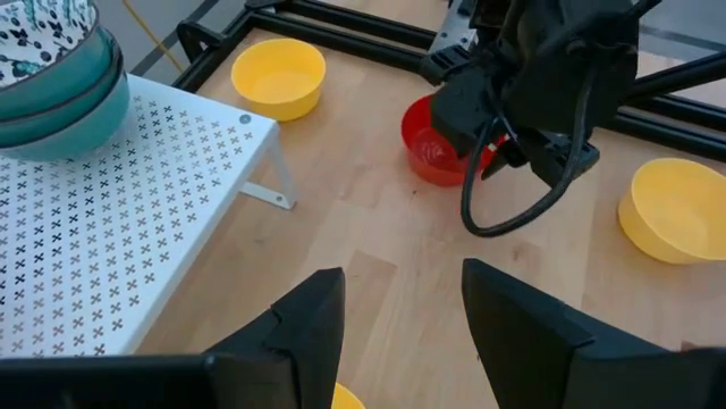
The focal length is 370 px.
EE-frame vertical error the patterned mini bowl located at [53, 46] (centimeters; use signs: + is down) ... -7.8
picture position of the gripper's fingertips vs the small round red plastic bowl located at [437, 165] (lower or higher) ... lower
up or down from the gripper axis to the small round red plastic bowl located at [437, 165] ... down
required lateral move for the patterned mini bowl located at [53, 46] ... left
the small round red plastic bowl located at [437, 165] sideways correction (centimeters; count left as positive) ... -7.2
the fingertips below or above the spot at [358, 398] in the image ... above
